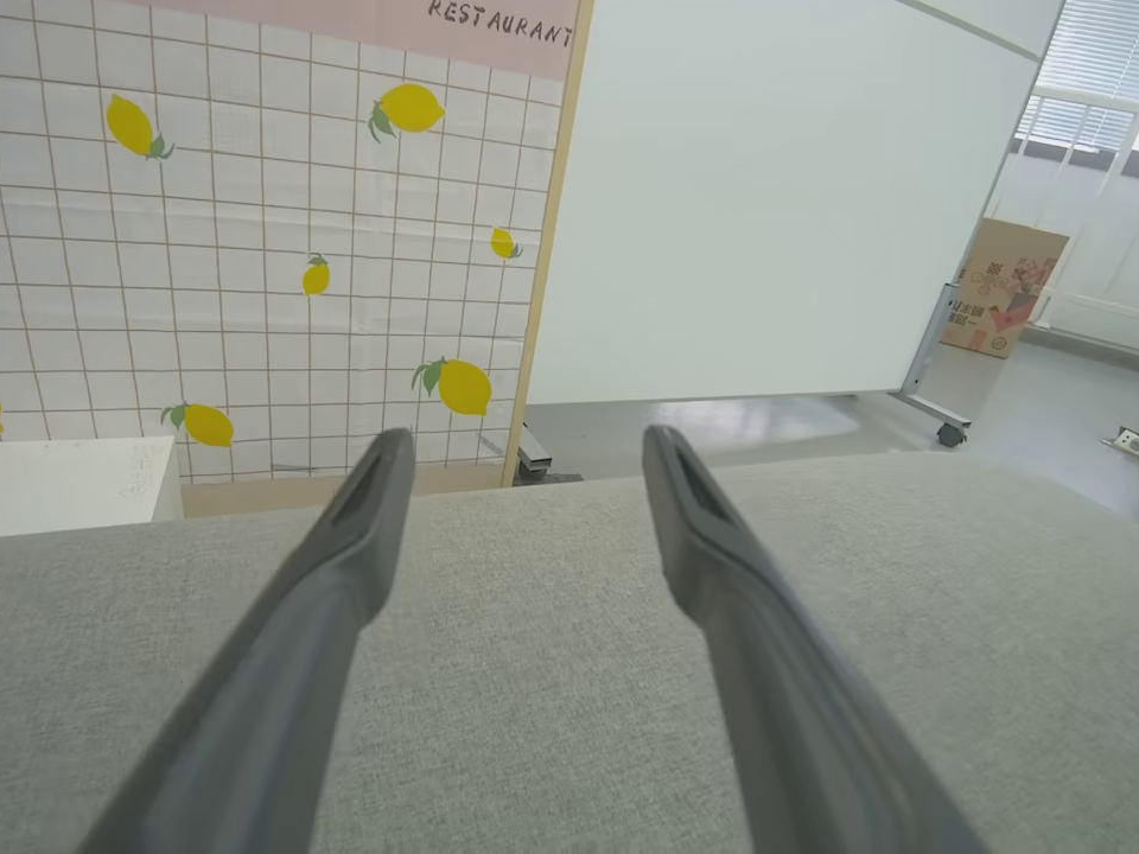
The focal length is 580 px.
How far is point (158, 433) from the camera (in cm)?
72.0
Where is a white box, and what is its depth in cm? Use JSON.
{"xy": [32, 485], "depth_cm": 60.4}
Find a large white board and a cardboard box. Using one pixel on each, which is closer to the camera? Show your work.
Large white board: at (767, 201), depth ≈ 110.3 cm
Cardboard box: at (1004, 286), depth ≈ 203.9 cm
Compare the depths: 110.3 < 203.9
Closer to the camera: large white board
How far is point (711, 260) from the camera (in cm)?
111.6
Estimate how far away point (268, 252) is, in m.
0.67
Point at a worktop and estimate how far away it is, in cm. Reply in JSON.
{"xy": [516, 713], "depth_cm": 19.5}
